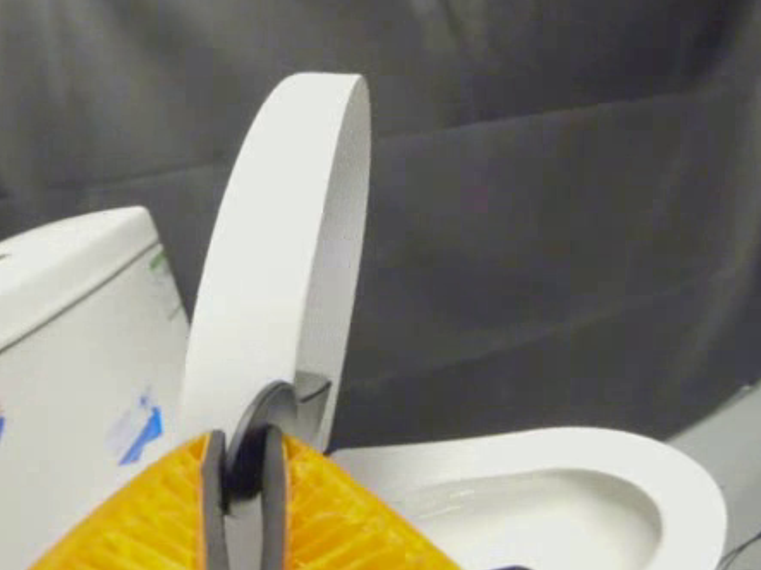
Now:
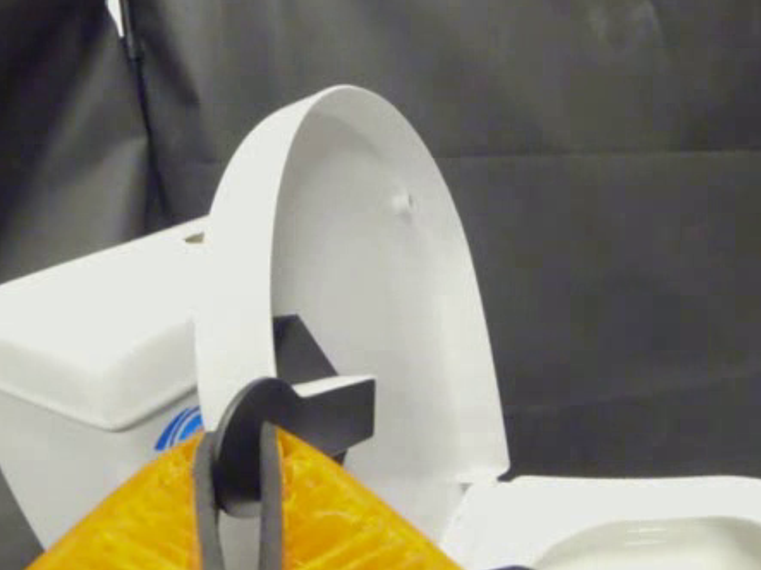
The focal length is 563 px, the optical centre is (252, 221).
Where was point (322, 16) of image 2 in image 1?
[95, 47]
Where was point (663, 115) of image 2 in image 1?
[437, 97]
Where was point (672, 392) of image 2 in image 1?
[505, 355]
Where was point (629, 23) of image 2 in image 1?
[392, 14]
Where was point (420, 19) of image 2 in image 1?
[183, 39]
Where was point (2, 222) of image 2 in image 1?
out of view
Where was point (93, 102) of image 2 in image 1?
out of view
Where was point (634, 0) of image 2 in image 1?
out of view
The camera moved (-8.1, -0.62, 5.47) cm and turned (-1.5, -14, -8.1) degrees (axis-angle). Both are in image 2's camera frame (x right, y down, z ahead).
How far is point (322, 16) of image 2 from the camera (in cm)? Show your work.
Same point in image 1: (95, 47)
Lens distortion: too large to triangulate
Estimated depth ≈ 61.2 cm
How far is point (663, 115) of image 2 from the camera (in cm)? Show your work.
Same point in image 1: (437, 97)
Lens distortion: too large to triangulate
Estimated depth ≈ 53.3 cm
